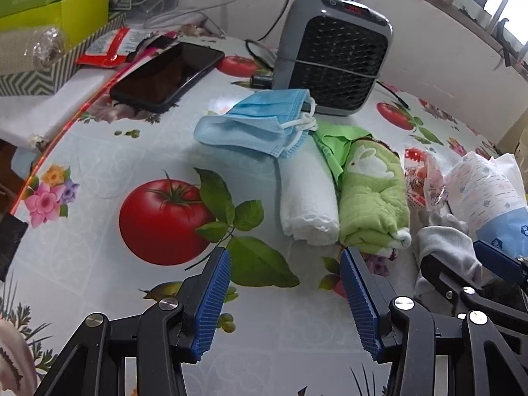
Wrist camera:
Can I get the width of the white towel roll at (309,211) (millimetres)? 40
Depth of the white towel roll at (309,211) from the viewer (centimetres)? 16.8
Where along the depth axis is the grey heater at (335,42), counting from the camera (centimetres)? 22.4
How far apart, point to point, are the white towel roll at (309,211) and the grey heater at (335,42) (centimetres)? 16.8
